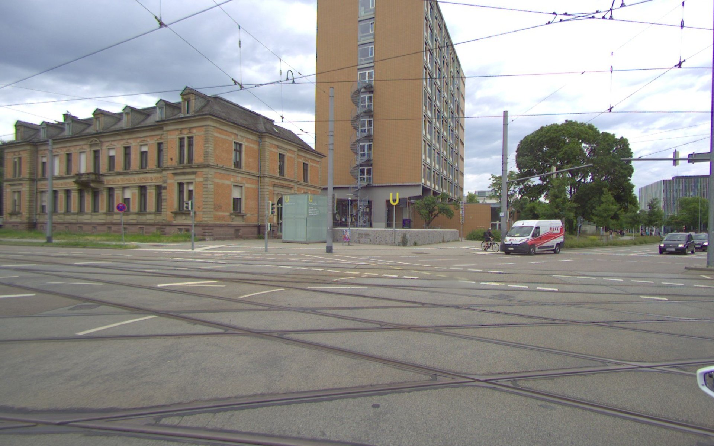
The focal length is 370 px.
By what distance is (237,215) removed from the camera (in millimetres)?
36396

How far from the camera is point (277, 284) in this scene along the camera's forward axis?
9019 mm

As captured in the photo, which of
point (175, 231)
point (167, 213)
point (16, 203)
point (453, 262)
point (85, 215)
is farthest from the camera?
point (16, 203)

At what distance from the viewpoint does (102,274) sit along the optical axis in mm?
10325

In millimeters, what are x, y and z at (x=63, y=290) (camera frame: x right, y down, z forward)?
(-6447, 1353, 7954)

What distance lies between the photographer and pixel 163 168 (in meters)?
34.9

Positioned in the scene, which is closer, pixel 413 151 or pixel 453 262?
pixel 453 262

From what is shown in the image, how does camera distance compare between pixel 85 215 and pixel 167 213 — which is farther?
pixel 85 215

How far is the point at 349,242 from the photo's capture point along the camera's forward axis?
3037 cm

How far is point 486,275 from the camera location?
1115cm

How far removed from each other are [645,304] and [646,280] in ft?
14.6

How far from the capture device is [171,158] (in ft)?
113

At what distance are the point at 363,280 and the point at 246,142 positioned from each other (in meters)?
31.5

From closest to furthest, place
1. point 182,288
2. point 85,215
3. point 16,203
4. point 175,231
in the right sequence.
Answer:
point 182,288 < point 175,231 < point 85,215 < point 16,203

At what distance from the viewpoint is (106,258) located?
14977 mm

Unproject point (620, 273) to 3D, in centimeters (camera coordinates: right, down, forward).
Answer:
(843, 149, 1182)

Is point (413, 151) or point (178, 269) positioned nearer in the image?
point (178, 269)

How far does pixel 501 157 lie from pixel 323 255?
18.2 m

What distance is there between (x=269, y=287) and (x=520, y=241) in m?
21.8

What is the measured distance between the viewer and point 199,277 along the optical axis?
32.7 ft

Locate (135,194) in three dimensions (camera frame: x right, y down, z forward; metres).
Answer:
(-23.14, -3.11, 37.79)

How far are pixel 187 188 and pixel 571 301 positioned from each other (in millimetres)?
34174

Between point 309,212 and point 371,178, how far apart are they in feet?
83.7
